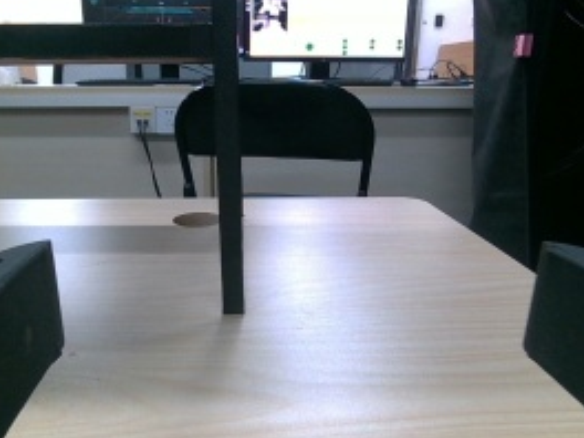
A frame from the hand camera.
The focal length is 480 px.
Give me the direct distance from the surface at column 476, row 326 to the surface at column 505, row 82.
~1.185 meters

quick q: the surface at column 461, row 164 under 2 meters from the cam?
yes

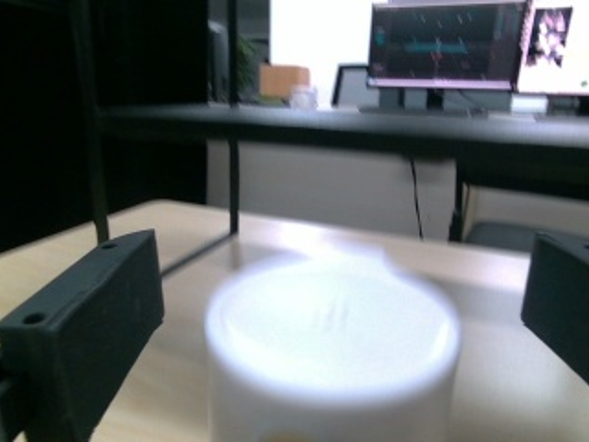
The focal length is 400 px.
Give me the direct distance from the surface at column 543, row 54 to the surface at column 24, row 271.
~1.708 meters

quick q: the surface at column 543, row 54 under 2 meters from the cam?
yes

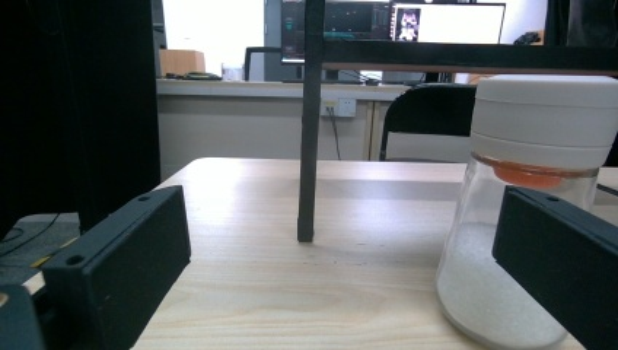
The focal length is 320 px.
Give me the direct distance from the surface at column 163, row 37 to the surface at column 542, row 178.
~4.058 meters

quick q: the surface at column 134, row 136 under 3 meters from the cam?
yes

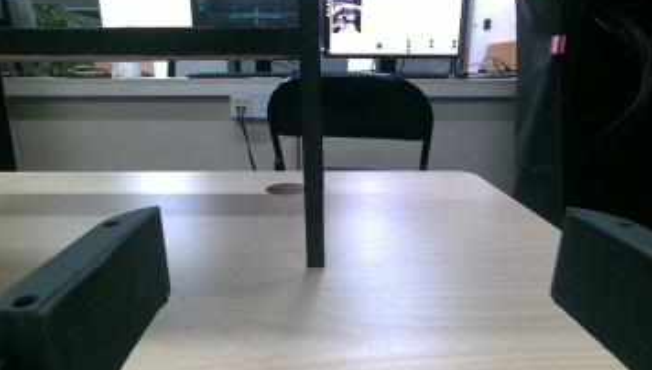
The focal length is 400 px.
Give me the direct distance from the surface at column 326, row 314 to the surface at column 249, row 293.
~0.043 meters

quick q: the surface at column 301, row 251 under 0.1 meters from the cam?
no

